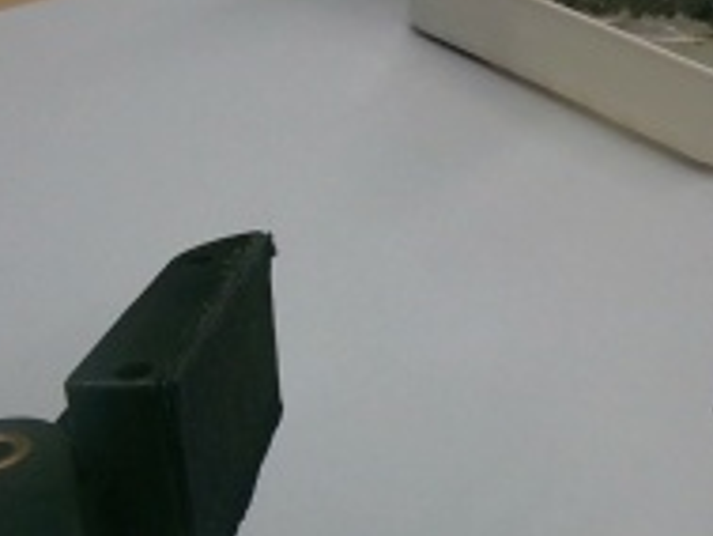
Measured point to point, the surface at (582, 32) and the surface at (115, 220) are 236 millimeters apart.
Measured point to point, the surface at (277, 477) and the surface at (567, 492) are 88 millimeters apart.
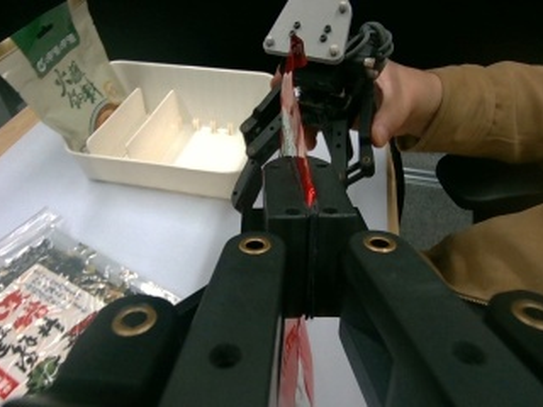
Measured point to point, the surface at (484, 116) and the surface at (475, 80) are 36 millimeters apart.
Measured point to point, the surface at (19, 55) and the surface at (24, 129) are 263 millimeters apart.
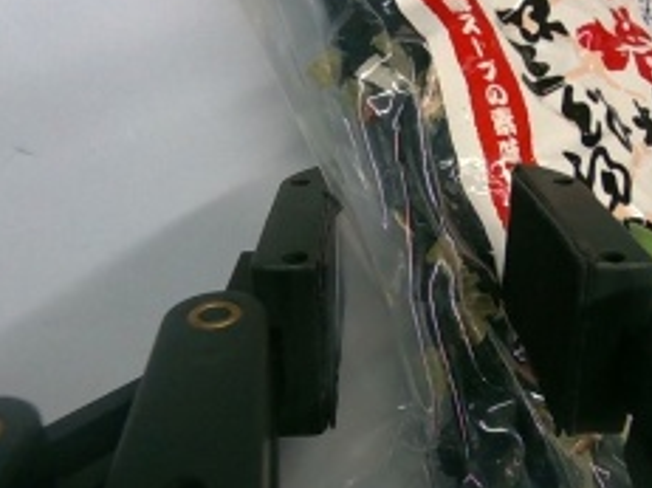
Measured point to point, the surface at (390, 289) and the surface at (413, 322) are 7 millimeters apart.
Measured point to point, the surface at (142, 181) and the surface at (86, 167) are 9 millimeters apart.
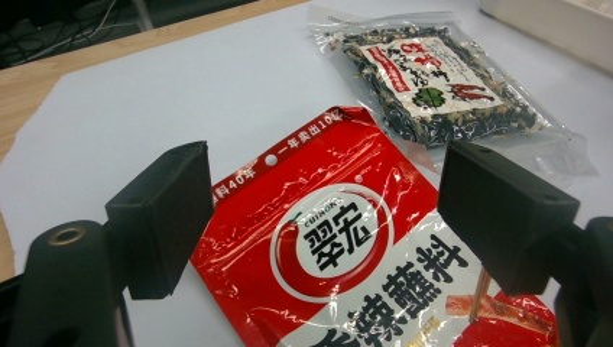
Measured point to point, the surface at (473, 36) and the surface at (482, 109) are 161 millimeters apart.
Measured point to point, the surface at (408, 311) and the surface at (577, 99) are 306 millimeters apart.
